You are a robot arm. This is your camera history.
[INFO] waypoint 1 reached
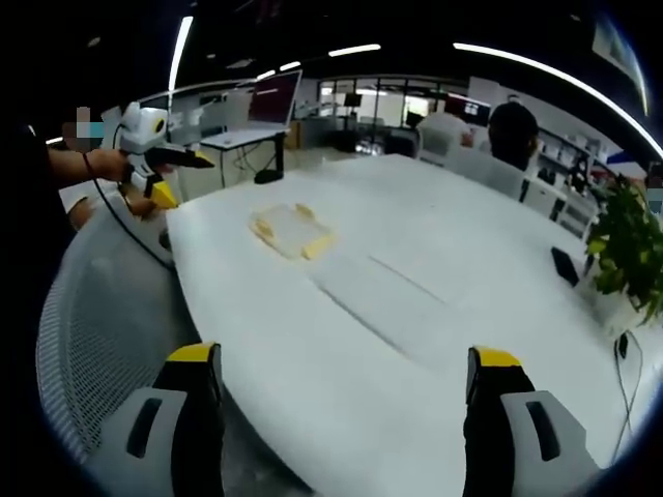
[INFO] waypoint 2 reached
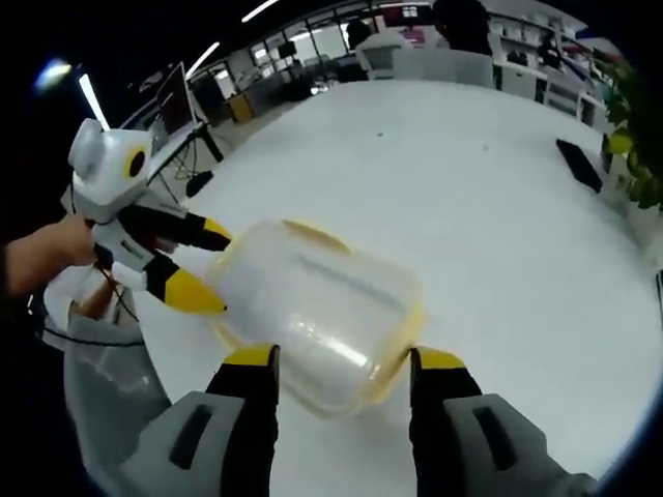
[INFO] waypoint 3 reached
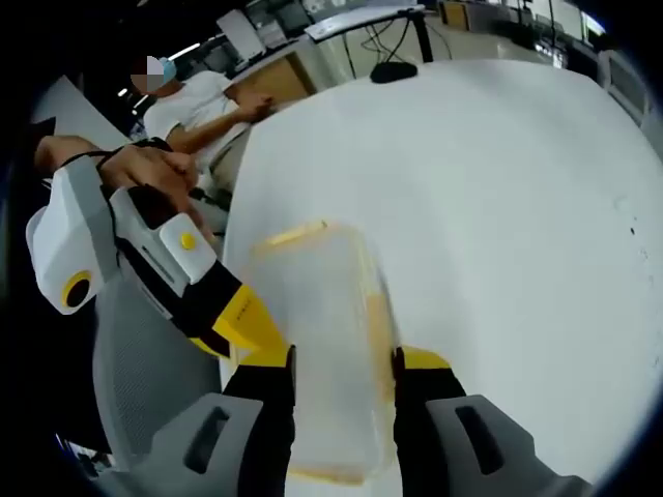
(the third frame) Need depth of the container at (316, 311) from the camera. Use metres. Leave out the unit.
0.21
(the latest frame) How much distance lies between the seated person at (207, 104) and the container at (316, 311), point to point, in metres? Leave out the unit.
0.96
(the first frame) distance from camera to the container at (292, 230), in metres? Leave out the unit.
0.41
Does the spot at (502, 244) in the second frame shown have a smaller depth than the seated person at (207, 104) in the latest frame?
Yes
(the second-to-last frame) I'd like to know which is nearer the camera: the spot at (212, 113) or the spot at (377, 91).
spot at (377, 91)
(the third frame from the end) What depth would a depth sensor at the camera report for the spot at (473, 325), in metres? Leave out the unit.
0.25
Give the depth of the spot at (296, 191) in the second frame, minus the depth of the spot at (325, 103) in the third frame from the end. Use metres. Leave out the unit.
-4.45
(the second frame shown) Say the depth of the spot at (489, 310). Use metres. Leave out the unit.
0.16
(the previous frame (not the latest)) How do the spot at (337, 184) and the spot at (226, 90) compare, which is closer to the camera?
spot at (337, 184)
